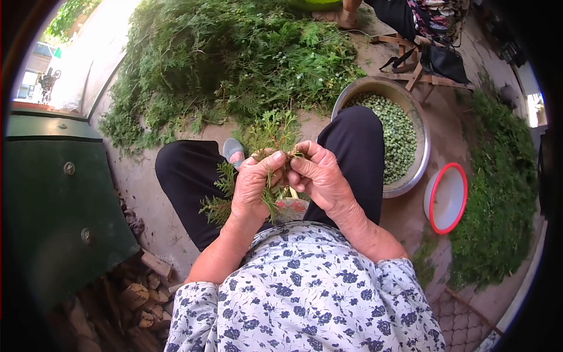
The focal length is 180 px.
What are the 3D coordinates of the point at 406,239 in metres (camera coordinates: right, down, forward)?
(0.697, 0.350, 0.746)

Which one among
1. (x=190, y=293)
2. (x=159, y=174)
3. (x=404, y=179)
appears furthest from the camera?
(x=404, y=179)

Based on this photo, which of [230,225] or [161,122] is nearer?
[230,225]

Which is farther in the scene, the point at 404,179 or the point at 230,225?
the point at 404,179

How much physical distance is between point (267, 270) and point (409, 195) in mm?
853

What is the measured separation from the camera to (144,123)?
0.75 meters

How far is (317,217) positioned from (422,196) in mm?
751

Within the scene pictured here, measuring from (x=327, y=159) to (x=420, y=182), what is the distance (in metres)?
0.81

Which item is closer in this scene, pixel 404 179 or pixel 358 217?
pixel 358 217

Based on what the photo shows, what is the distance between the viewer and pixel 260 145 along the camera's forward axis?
2.423ft

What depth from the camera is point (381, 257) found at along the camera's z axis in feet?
0.85

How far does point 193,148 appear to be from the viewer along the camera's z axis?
34.5cm

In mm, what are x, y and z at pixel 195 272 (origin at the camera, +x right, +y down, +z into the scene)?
(-147, 174, 265)

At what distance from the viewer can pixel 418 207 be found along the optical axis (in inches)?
28.95

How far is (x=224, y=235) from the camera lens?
26.3 centimetres

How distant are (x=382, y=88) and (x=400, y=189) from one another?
428 mm

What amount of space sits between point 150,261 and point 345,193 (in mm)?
1095

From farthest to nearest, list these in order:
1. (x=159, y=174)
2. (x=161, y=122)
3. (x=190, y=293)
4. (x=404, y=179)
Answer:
(x=161, y=122) → (x=404, y=179) → (x=159, y=174) → (x=190, y=293)

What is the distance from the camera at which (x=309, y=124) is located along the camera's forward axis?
720 millimetres

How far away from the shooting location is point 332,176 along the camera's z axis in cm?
25.2

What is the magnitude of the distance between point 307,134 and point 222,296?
65.2 cm

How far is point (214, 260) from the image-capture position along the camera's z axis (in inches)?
10.26

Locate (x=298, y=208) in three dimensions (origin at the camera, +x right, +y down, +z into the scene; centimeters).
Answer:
(5.5, 8.6, 46.5)
